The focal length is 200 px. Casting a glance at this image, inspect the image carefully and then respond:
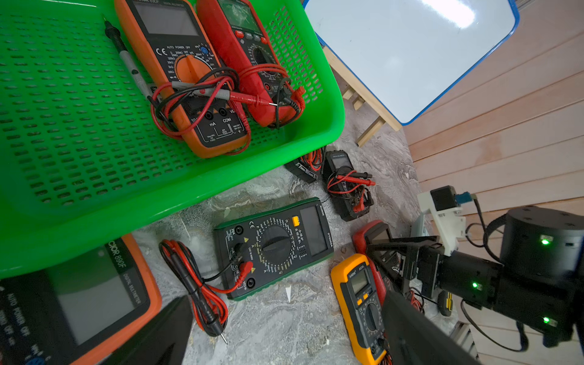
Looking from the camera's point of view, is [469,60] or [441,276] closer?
[441,276]

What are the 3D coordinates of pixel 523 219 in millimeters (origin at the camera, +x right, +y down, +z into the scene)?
(260, 33, 224)

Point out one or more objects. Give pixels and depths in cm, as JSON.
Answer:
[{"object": "orange multimeter", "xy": [95, 299], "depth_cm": 13.8}]

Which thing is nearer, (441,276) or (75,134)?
(75,134)

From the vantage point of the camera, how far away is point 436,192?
305mm

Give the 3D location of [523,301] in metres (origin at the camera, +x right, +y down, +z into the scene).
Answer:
(0.267, 0.121, 0.230)

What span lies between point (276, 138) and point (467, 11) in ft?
1.090

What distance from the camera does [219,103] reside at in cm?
23.2

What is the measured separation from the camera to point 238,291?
0.690 feet

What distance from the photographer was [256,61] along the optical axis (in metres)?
0.255

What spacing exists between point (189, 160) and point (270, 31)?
0.218 metres

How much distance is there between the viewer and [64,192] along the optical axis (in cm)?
17.2

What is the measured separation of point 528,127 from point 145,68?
746 mm

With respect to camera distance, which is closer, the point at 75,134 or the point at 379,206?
the point at 75,134

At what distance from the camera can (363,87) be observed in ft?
1.177

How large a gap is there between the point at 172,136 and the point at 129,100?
0.056m

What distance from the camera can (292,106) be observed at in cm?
25.8

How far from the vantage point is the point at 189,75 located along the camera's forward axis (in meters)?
0.218
